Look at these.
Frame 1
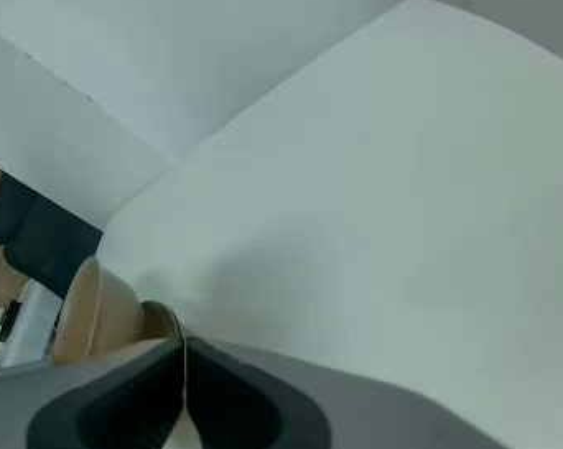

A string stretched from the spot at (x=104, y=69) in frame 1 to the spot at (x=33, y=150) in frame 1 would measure 29.6 centimeters.
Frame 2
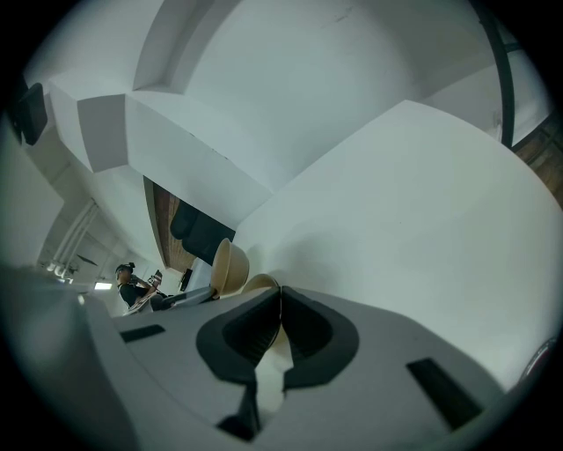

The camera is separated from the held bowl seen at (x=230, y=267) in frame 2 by 22.4 centimeters.
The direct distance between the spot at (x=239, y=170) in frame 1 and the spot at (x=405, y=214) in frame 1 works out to 20.5 centimeters.
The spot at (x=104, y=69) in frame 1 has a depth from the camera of 29.5 centimeters.
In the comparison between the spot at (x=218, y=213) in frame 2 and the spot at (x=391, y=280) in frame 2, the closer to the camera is the spot at (x=391, y=280) in frame 2.
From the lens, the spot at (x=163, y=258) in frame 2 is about 261.0 centimeters away.
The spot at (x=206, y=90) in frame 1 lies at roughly 37.1 centimeters from the camera.
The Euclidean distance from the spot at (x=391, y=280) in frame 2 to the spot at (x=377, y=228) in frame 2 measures 6.7 centimeters.
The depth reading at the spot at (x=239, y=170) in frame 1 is 31.5 centimeters.
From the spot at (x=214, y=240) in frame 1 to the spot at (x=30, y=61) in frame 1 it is 45.2 centimeters.
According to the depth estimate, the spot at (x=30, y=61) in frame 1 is 22.9 centimeters from the camera.
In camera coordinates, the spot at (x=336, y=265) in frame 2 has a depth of 16.7 centimeters.
